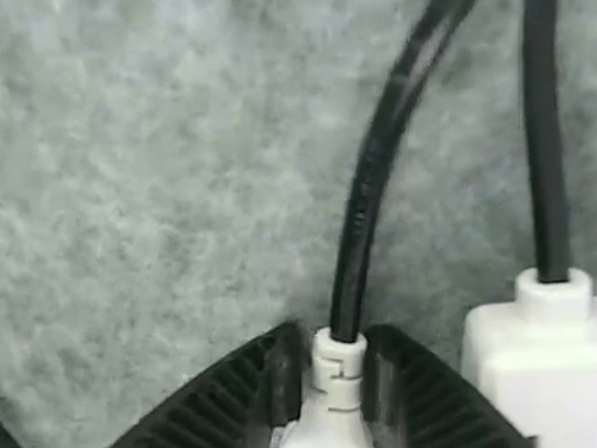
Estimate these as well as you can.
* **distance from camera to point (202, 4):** 110 mm
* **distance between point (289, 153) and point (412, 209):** 26 mm
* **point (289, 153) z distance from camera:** 120 mm
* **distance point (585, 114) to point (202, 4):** 70 mm
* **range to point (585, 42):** 108 mm
